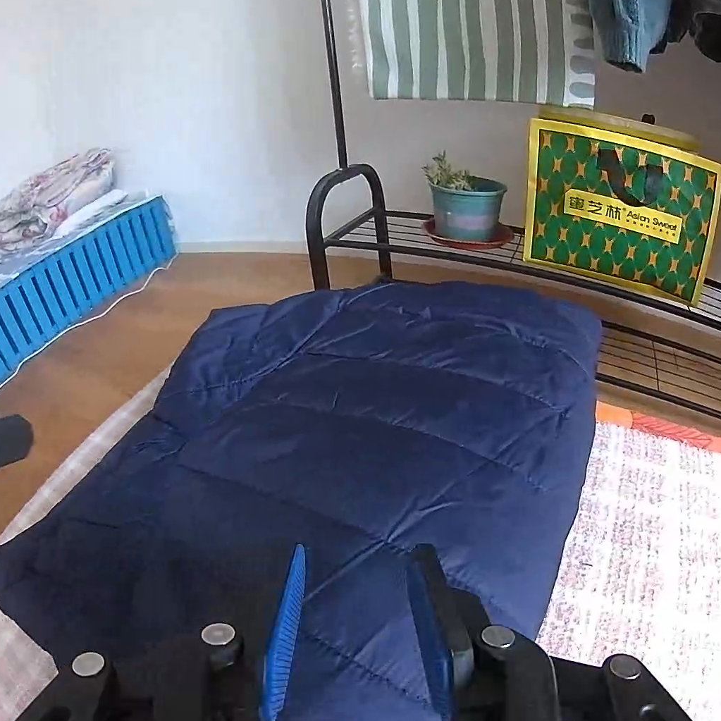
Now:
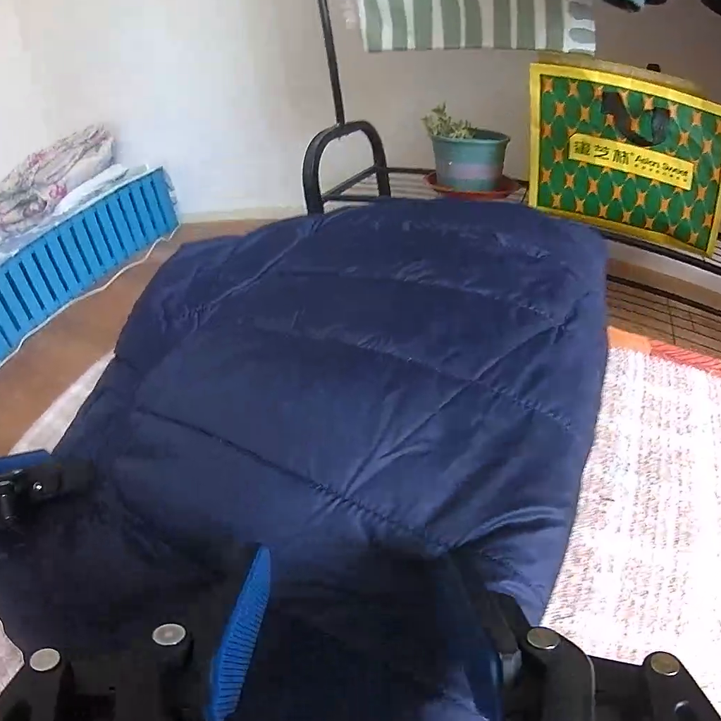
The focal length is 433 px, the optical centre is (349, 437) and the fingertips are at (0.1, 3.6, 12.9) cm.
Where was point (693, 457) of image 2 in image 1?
[662, 524]
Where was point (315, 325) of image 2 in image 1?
[353, 405]
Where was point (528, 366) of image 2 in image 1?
[534, 447]
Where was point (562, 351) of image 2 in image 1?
[561, 434]
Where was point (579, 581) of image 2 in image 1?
[561, 632]
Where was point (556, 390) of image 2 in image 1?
[554, 468]
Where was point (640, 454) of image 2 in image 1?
[616, 523]
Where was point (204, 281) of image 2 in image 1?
[239, 352]
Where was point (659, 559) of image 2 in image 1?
[627, 612]
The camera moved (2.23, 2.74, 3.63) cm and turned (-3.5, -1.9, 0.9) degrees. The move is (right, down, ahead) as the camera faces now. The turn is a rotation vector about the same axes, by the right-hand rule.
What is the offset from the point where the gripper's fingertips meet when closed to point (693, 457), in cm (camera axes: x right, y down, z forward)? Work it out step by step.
Same point in image 1: (662, 524)
Lens distortion: too large to triangulate
Estimated depth ≈ 17.5 cm
Right of the camera ≈ 18.2 cm
Down from the camera ≈ 1.1 cm
Offset = (right, down, depth) - fingertips = (18.2, 1.1, 17.5) - (0.1, 3.6, 12.9) = (18.1, -2.5, 4.6) cm
Between the fingers? no
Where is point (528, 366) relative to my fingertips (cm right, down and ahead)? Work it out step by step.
Same point in image 1: (534, 447)
Lens distortion: too large to triangulate
Estimated depth ≈ 15.8 cm
Right of the camera ≈ 7.0 cm
Down from the camera ≈ -2.8 cm
Offset = (right, down, depth) - fingertips = (7.0, -2.8, 15.8) - (0.1, 3.6, 12.9) = (6.9, -6.4, 2.9) cm
Between the fingers? no
